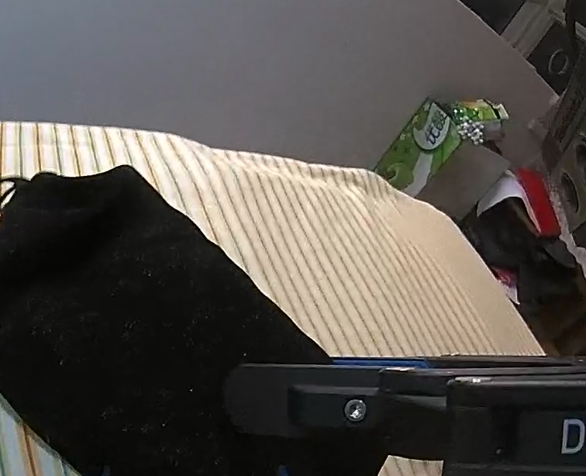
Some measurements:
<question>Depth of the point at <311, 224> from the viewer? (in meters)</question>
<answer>0.272 meters.</answer>
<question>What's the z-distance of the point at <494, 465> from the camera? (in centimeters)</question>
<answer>6.4 centimeters.</answer>
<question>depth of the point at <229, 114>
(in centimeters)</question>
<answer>67.5 centimeters.</answer>
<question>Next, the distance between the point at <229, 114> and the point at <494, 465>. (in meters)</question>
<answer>0.658 meters.</answer>
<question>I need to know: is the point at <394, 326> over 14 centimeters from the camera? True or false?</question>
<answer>True.</answer>
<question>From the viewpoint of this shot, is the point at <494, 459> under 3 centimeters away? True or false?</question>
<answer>False.</answer>
